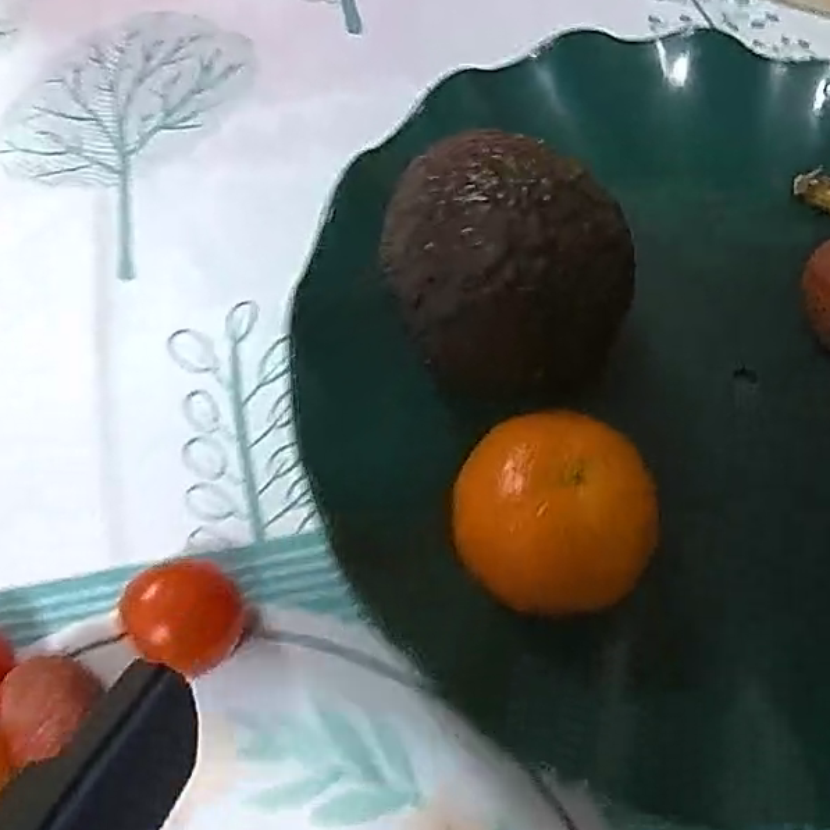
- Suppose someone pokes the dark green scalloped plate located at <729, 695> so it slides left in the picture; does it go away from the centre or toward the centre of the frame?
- Toward the centre
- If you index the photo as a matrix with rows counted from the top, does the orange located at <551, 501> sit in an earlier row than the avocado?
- No
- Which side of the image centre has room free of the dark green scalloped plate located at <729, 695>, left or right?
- Left
